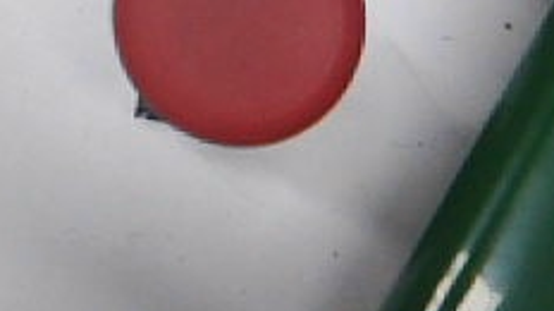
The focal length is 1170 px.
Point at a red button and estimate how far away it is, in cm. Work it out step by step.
Location: (242, 5)
Edges: (115, 17), (364, 17)
Apparent size = 364 - 115 = 249 px
True size ≈ 3.8 cm
Distance = focal length * true size / apparent size = 1170 * 3.8 / 249 = 17.9 cm
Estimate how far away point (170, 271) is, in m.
0.252
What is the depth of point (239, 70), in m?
0.178
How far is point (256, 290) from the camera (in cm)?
25.4
